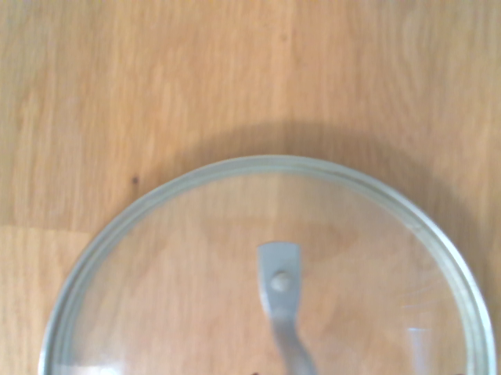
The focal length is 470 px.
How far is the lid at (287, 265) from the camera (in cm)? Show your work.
Actual span ≈ 14.4 cm
Endpoints: (75, 265), (466, 265)
Apparent span = 466 - 75 = 391 px
Depth = focal length · actual span / apparent span = 470 · 14.4 / 391 = 17.3 cm
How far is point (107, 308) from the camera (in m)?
0.175
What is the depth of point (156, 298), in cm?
17.6
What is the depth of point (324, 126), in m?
0.178
